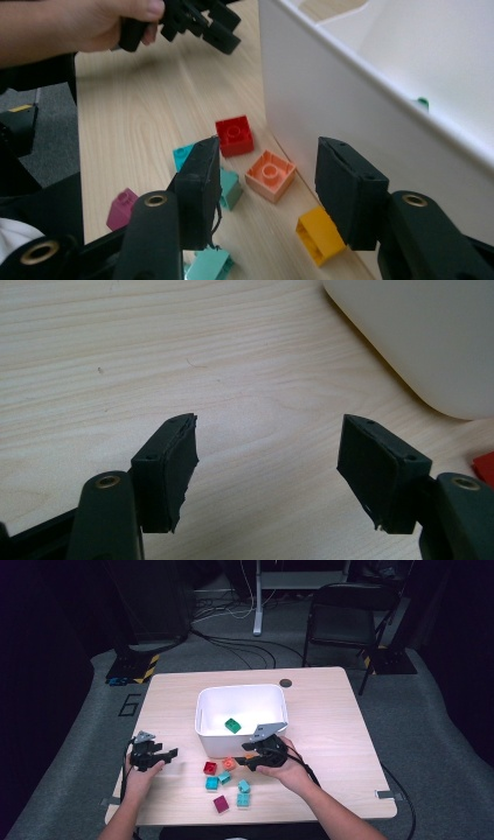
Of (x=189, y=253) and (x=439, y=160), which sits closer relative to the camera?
(x=439, y=160)

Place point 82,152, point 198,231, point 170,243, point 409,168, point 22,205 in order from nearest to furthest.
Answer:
point 170,243 < point 198,231 < point 409,168 < point 82,152 < point 22,205

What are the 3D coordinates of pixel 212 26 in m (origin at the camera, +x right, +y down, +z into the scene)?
(-0.037, -0.122, 0.272)

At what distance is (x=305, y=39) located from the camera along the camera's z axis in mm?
120

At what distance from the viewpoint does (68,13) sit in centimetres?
24.7

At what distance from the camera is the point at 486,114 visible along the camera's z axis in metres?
0.22

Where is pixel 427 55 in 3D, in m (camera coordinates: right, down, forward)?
(0.176, -0.081, 0.243)

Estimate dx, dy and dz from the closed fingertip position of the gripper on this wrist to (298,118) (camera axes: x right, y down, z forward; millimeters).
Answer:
(27, -21, 60)

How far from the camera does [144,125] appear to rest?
0.935ft

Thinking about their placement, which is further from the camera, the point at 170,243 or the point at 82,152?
the point at 82,152

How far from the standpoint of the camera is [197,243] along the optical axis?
0.07 meters

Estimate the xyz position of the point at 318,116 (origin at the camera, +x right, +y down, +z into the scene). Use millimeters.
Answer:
(41, -13, 143)

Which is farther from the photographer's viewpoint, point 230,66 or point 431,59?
point 230,66

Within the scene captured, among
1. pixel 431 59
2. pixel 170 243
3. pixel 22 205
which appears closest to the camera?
pixel 170 243

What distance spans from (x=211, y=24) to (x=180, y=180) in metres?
0.24

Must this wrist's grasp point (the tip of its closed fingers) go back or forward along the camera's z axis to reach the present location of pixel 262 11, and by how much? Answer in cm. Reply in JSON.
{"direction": "forward", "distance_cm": 4.1}

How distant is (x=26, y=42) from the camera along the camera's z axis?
0.26 m

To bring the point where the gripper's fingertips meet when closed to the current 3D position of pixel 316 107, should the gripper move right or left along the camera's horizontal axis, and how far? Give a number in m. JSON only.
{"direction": "right", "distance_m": 0.030}

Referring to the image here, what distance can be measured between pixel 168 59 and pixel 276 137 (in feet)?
0.70

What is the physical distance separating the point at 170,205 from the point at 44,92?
1616mm

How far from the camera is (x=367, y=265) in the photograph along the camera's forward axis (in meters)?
0.17

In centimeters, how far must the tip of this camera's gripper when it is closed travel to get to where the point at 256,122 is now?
16.4

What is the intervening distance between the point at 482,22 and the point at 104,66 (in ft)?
1.38

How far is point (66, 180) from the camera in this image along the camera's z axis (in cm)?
33.6

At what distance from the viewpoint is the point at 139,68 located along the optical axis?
35.0cm

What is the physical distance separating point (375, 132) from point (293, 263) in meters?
0.13

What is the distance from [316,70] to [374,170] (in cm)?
6.7
